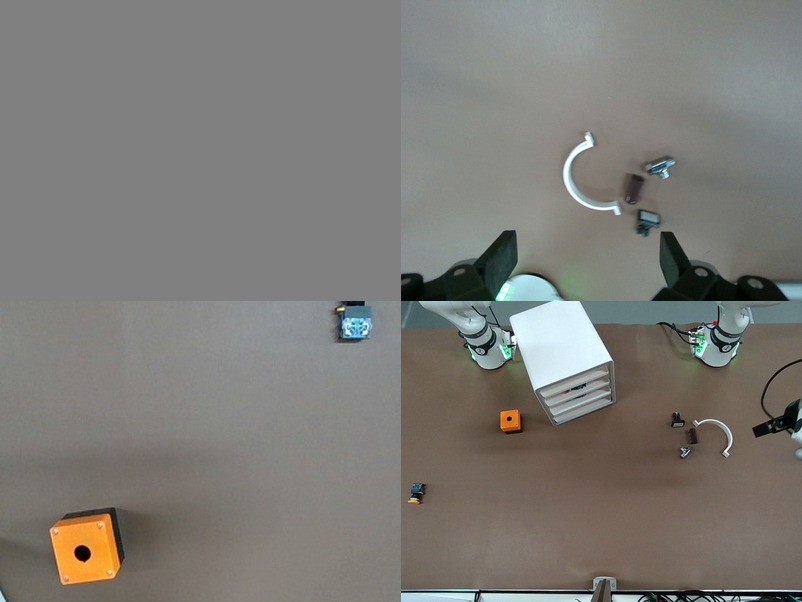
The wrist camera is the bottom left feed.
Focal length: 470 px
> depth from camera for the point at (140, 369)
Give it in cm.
Around 61.5 centimetres.
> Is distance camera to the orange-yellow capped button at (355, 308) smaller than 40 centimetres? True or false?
False.
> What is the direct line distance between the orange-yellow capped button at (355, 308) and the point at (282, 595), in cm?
roughly 39.6 centimetres
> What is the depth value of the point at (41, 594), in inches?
The point at (41, 594) sits about 26.7 inches away.
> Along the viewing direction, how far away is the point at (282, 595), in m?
Roughly 0.660 metres.
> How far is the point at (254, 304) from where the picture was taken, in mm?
Its depth is about 592 millimetres.
